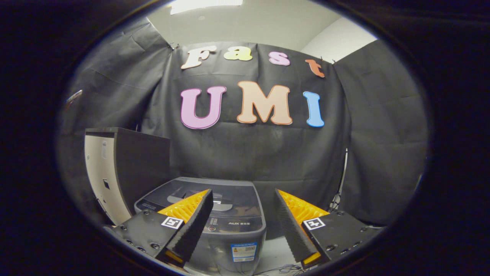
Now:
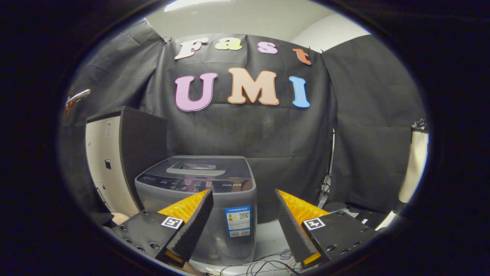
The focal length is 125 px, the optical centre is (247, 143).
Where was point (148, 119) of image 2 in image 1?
[147, 140]
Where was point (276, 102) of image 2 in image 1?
[289, 121]
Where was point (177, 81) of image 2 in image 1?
[182, 94]
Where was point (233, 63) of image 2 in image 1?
[243, 76]
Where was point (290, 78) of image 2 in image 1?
[304, 93]
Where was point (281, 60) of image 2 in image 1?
[294, 73]
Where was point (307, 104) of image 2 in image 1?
[322, 123]
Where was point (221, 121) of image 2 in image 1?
[230, 142]
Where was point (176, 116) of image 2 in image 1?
[181, 133]
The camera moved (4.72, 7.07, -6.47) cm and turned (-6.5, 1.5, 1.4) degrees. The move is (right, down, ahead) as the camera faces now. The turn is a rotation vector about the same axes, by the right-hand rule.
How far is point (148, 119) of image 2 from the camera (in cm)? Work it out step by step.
Match in image 1: (147, 140)
Lens distortion: too large to triangulate
Depth ≈ 36.9 cm
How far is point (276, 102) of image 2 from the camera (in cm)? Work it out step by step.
Match in image 1: (289, 121)
Lens distortion: too large to triangulate
Depth ≈ 79.8 cm
